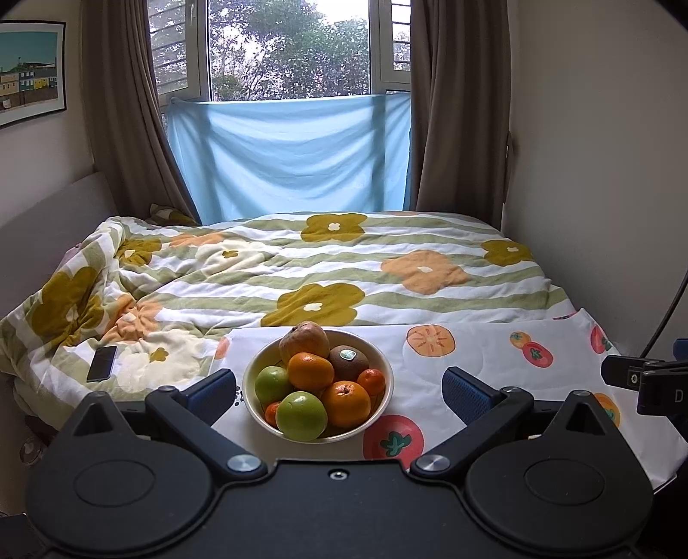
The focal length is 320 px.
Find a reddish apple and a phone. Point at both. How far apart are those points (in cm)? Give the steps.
Reddish apple: at (304, 340), depth ~ 41.2 cm
Phone: at (102, 363), depth ~ 68.8 cm
Difference in the image plane ~ 61.3 cm
Depth difference = 68.8 - 41.2 = 27.6 cm
Straight-line distance = sqrt(difference in the image plane**2 + depth difference**2) = sqrt(61.3**2 + 27.6**2) = 67.2 cm
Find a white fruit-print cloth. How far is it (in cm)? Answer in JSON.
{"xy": [482, 357], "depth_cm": 47.2}
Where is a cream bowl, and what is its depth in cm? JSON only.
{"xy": [385, 370], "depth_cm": 41.8}
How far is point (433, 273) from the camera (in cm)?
102.7
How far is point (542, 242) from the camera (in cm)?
120.5
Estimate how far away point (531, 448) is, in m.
0.060
